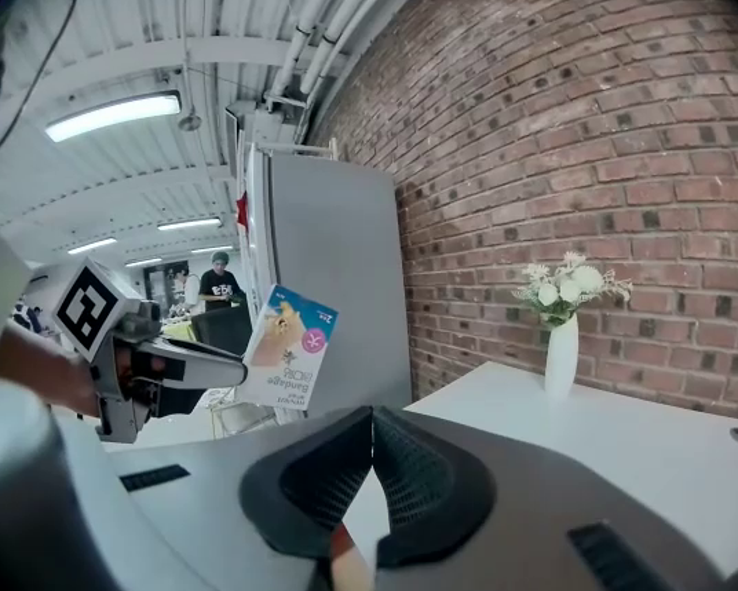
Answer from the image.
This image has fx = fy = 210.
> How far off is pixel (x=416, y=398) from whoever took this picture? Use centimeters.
96.6cm.
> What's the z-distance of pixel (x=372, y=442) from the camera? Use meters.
0.094m.
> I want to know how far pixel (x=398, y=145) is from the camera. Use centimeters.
86.3cm.
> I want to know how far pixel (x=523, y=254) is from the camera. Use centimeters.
50.1cm.
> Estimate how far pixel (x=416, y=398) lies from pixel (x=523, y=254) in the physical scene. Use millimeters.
813mm.
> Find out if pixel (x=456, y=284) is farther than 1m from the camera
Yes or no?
No.
